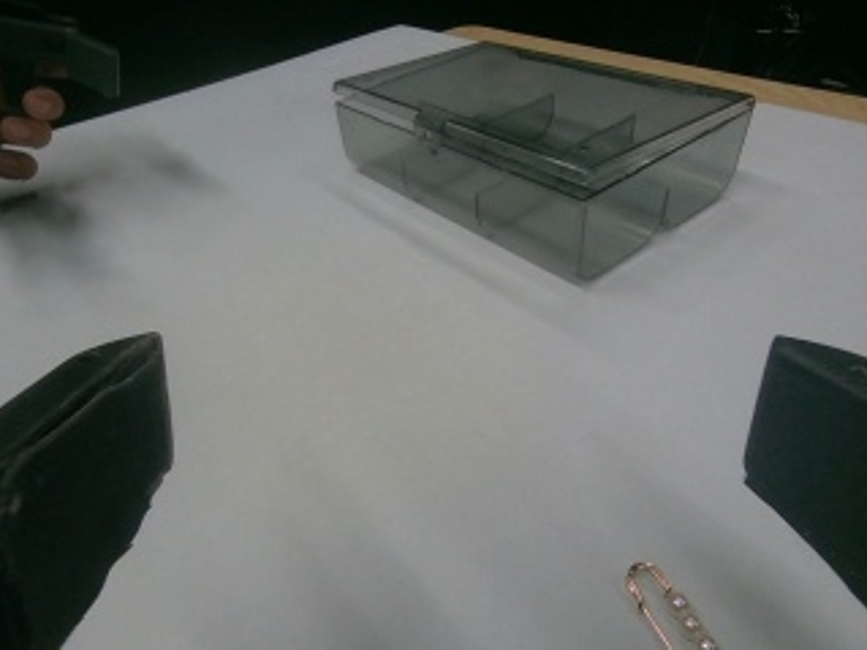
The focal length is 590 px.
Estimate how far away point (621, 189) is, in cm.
23.9
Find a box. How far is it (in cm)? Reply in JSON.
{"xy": [550, 115], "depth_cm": 36.5}
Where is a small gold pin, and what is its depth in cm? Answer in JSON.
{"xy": [683, 616], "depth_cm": 14.9}
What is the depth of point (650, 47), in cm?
144.5
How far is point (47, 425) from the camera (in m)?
0.064
